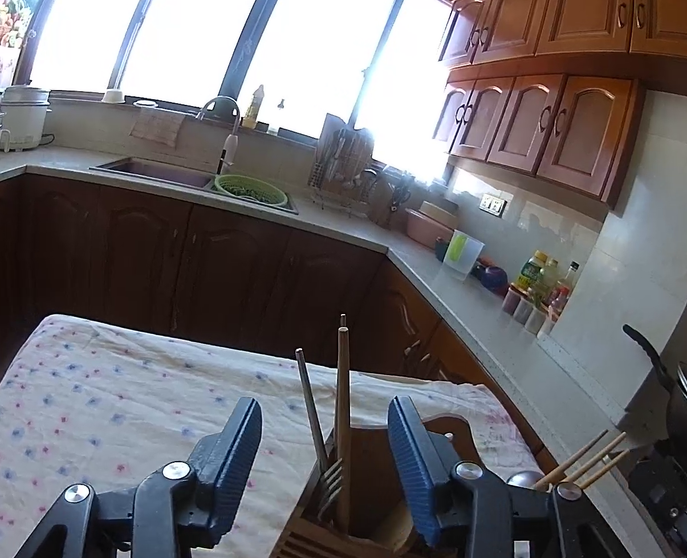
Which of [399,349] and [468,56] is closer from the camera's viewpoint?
[399,349]

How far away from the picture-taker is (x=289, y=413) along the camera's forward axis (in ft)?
1.34

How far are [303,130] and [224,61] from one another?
1.921 ft

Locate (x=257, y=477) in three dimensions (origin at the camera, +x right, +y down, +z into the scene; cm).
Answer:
(-8.5, 19.8, 30.4)

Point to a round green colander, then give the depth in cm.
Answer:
(251, 190), 134.4 cm

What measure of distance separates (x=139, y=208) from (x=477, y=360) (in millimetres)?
1116

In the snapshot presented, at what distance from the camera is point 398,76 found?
1747mm

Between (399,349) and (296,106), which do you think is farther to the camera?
(296,106)

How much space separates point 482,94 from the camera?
4.516 feet

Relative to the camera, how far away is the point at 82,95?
1.30 meters

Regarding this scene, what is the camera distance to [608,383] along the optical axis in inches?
26.16

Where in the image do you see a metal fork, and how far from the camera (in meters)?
(333,480), 0.168 meters

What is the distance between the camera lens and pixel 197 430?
0.33 m

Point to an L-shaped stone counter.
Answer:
(338, 221)

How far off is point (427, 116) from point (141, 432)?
1982 mm

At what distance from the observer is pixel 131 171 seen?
4.325 ft

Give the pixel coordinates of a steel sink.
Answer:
(156, 172)

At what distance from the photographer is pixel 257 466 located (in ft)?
1.04

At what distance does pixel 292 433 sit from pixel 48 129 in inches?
75.30

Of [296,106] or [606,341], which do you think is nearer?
[606,341]

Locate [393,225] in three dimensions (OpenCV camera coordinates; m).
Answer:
(0.243, -0.262, 1.707)

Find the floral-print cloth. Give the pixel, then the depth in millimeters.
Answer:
(82, 415), 272 millimeters
